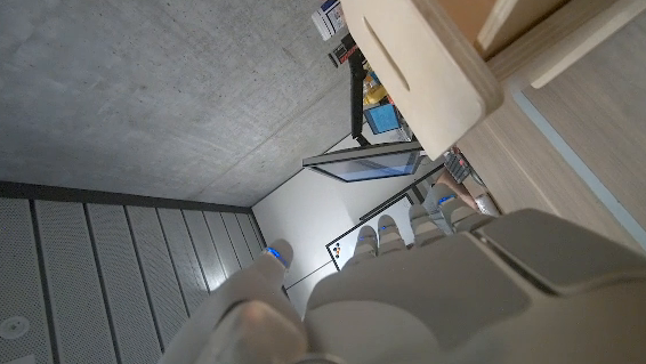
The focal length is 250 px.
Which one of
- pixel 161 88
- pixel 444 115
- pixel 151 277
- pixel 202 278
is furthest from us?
pixel 202 278

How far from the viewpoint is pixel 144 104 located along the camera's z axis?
1193 mm

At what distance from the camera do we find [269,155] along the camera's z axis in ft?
6.882

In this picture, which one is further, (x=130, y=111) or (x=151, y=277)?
(x=151, y=277)

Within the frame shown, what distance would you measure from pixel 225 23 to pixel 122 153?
84.3 centimetres

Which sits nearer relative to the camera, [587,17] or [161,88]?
[587,17]

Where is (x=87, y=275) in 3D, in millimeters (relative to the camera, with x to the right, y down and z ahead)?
(-1122, 411, 1236)

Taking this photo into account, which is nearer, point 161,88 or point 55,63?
point 55,63

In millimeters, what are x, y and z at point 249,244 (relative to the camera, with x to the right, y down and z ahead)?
(-696, 550, 2415)

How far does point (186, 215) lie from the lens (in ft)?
6.409

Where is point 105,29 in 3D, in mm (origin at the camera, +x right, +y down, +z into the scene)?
(-742, -480, 900)

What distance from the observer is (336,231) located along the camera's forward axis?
95.68 inches

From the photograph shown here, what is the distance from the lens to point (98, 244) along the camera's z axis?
1.347m

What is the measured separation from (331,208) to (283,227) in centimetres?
54.8

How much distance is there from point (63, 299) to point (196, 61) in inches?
43.75

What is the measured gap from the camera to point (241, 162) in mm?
1971

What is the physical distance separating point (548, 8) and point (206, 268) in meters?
2.076

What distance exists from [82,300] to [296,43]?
1499 millimetres

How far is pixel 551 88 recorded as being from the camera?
21.2 cm

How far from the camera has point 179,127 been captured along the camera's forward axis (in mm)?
1396

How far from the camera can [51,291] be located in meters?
1.102

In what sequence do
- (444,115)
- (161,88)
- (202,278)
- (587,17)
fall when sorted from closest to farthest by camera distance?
(587,17) < (444,115) < (161,88) < (202,278)

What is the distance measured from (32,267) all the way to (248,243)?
1.427 meters
